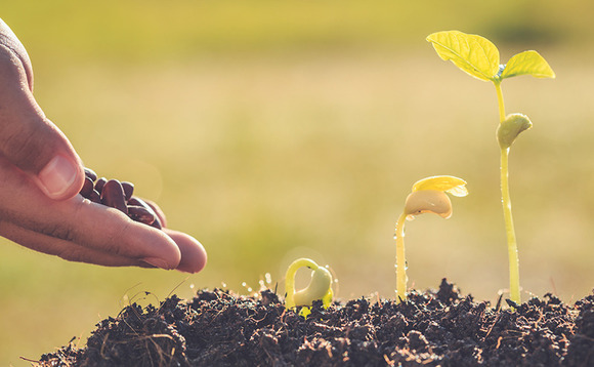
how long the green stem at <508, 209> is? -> Best guess, 9cm.
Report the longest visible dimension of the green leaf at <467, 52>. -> Maybe 3cm.
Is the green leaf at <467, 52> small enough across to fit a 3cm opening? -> Yes.
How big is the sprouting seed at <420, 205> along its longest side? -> It's 5cm long.
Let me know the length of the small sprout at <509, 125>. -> I'd guess 11cm.
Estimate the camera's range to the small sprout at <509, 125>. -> Looks like 35cm.
